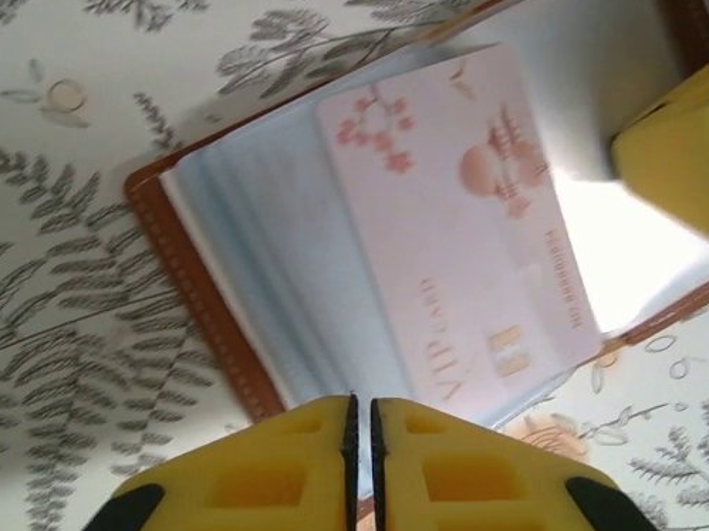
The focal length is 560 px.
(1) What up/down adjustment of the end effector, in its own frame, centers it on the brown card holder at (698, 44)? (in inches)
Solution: You'd move 1.8 inches up.
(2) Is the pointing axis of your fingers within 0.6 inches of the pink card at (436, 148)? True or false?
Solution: false
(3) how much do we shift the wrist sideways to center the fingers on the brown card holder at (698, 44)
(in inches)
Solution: Should be 4.1 inches to the right.
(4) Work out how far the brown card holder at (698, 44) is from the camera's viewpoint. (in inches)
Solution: The depth is 6.6 inches.
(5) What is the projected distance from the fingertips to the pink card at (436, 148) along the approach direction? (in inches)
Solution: About 2.4 inches, forward only.
